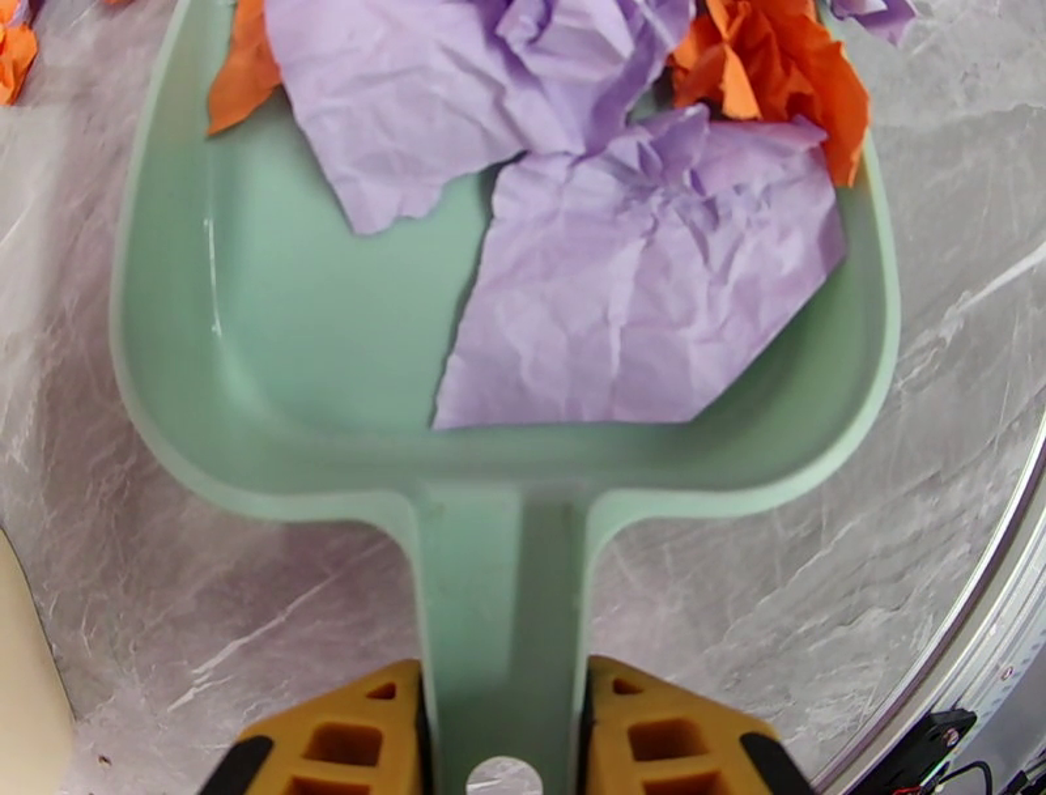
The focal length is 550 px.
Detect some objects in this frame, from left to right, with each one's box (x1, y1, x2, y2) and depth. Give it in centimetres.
- crumpled orange paper: [208, 0, 281, 135], 8.7 cm
- crumpled purple paper: [265, 0, 693, 234], 8.9 cm
- crumpled purple paper: [433, 106, 845, 429], 9.5 cm
- crumpled orange paper: [669, 0, 869, 186], 7.8 cm

